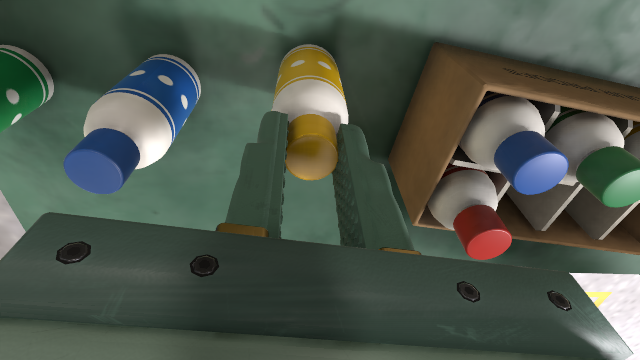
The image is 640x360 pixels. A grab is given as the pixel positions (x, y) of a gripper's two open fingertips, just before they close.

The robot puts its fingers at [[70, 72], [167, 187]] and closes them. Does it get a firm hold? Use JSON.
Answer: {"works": true}

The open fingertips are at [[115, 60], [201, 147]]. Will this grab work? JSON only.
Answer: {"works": false, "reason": "slips"}

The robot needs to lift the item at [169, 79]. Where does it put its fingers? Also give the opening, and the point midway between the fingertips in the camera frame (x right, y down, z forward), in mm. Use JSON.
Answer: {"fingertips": [[58, 61], [185, 188]], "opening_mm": 77, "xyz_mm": [-91, -22, 161]}

